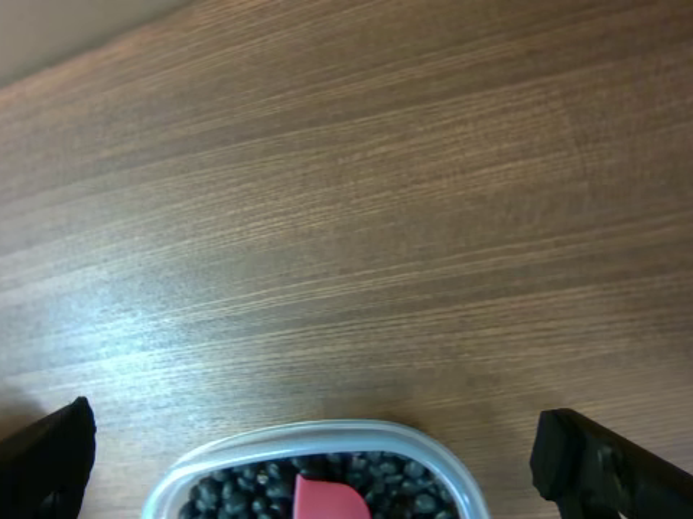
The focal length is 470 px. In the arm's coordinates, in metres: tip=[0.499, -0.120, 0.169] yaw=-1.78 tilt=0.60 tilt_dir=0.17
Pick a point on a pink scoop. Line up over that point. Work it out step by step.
Pink scoop: at (324, 499)
Where the gripper would land: (400, 359)
Gap right in the picture ≈ -0.030 m
Gap up in the picture ≈ -0.058 m
Picture right, in the arm's axes = (cos(yaw), sin(yaw)) = (cos(-1.78), sin(-1.78)) = (-0.208, -0.978)
Picture up, in the arm's axes = (-sin(yaw), cos(yaw)) = (0.978, -0.208)
Move = gap right × picture right + gap up × picture up = -0.030 × (-0.208, -0.978) + (-0.058) × (0.978, -0.208) = (-0.050, 0.041) m
New position = tip + move = (0.499, -0.120) + (-0.050, 0.041) = (0.449, -0.079) m
Length of the move = √((-0.050)² + 0.041²) = 0.065 m
Already lined up (within 0.02 m)? 0.065 ≥ 0.02, so no
